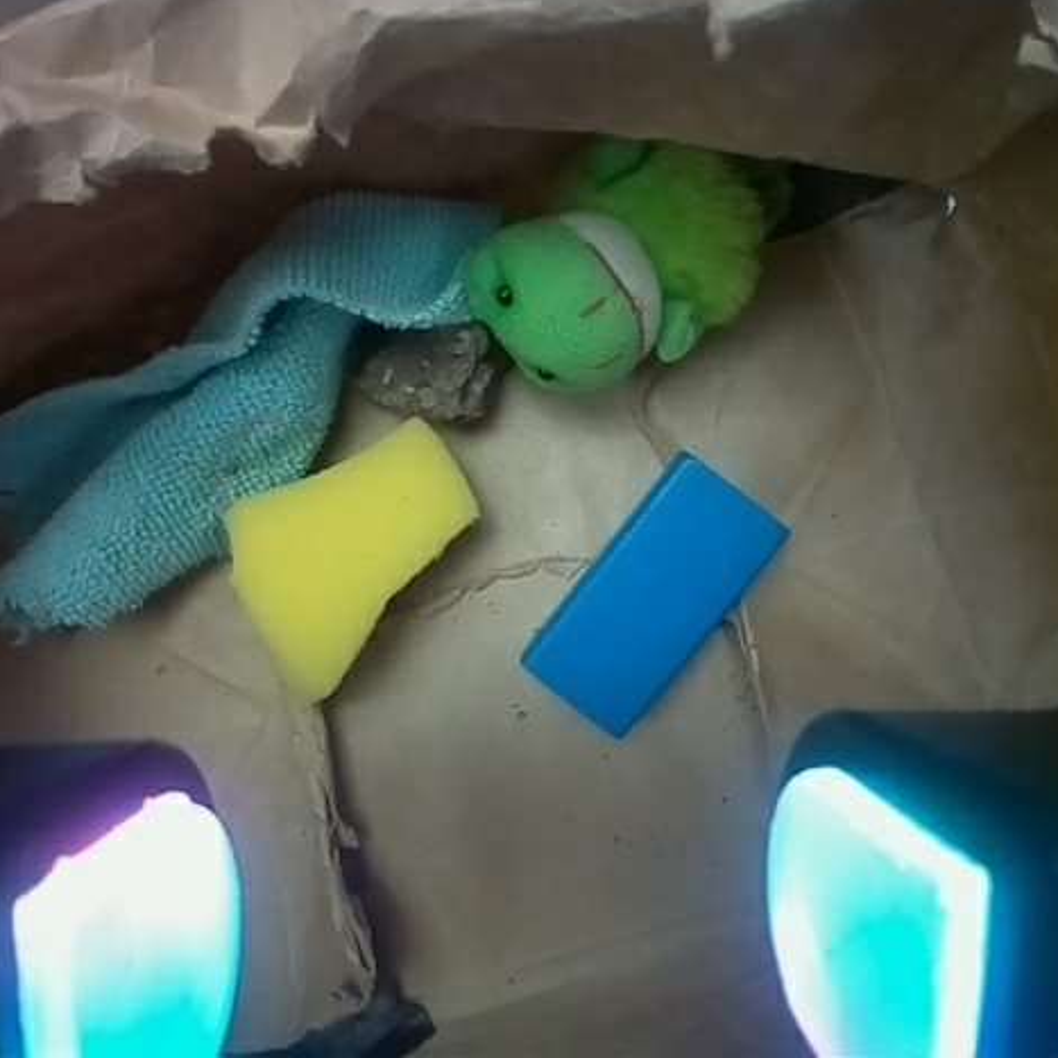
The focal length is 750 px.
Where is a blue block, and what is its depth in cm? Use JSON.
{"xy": [658, 594], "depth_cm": 17.0}
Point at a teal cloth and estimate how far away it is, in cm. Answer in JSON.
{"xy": [191, 456], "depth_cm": 16.1}
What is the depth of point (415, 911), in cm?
18.0
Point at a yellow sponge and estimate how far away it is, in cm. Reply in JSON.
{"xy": [343, 544], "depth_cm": 16.0}
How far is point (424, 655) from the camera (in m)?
0.189
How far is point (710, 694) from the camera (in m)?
0.181
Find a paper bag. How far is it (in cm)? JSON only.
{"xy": [959, 472], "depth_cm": 18.2}
